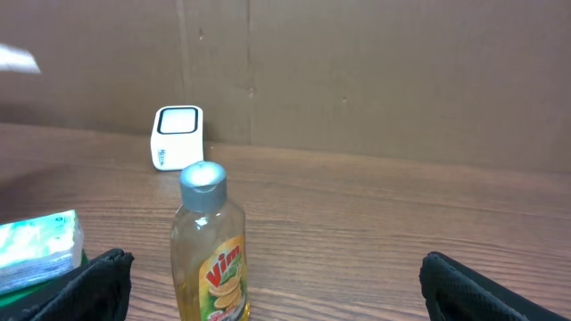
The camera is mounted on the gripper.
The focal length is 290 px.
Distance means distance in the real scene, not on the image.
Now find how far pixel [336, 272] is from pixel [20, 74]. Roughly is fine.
About 85 cm apart.
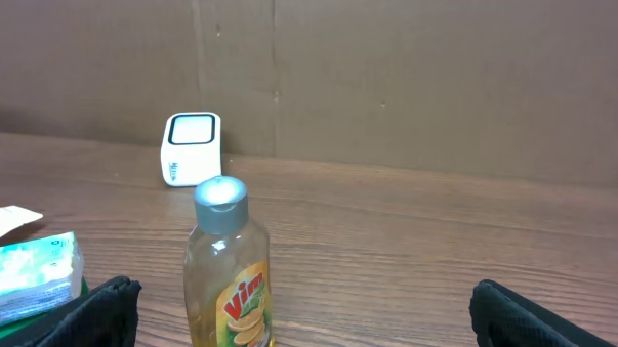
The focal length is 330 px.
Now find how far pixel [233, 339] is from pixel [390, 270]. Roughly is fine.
About 21 cm apart.
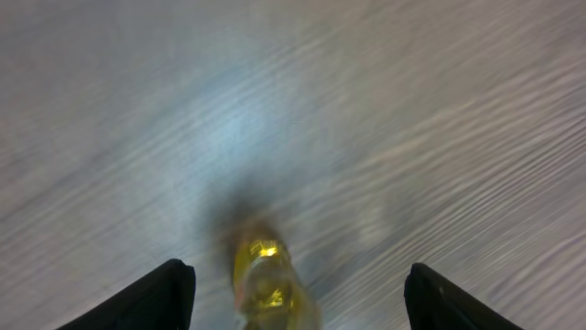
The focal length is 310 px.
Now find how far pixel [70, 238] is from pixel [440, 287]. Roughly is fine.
About 26 cm apart.
